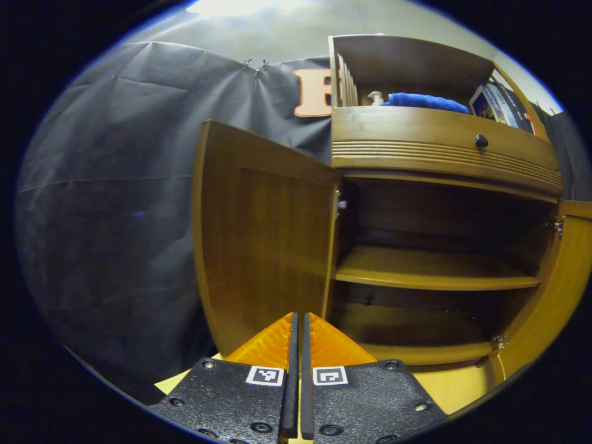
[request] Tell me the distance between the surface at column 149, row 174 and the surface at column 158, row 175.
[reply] About 28 mm.
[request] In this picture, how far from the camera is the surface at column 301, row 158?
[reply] About 197 mm.
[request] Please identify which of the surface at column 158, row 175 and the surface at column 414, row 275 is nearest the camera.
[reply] The surface at column 414, row 275.
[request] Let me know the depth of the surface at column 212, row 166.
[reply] About 106 mm.
